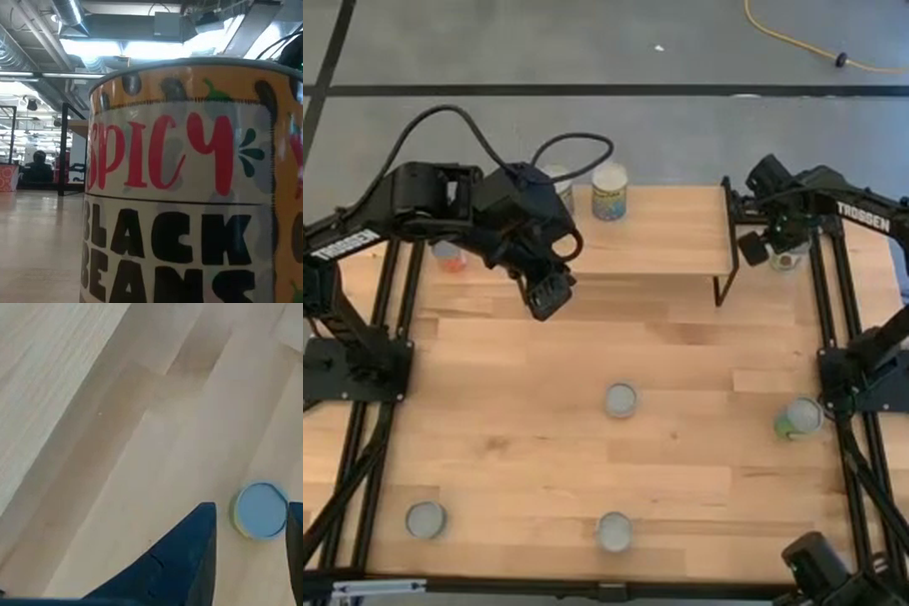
Distance from the spot at 293,377 to the spot at 115,570? Answer in mm. -> 324 millimetres
Let me know whether the spot at 104,547 is farther from the camera than 300 millimetres. True or false? -> true
Am I right that the spot at 115,570 is closer to the camera than the spot at 54,387, or not? True or false? -> false
depth from camera for the spot at 107,453
Answer in mm. -> 473 millimetres
How far into the scene is the spot at 5,589, counting from the camera? Answer in mm. -> 435 millimetres
Would you say the spot at 42,402 or the spot at 293,377 is farther from the camera? -> the spot at 293,377
